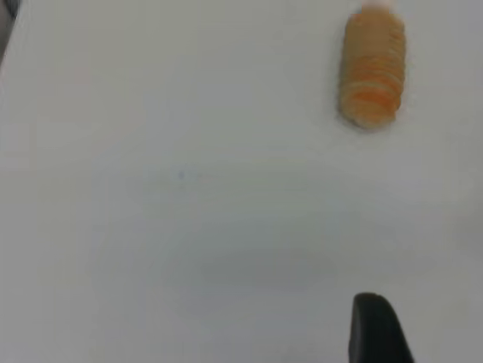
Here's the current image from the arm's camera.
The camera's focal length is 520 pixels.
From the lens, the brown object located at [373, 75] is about 0.519 meters away.
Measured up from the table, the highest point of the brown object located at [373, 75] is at 0.042 meters.
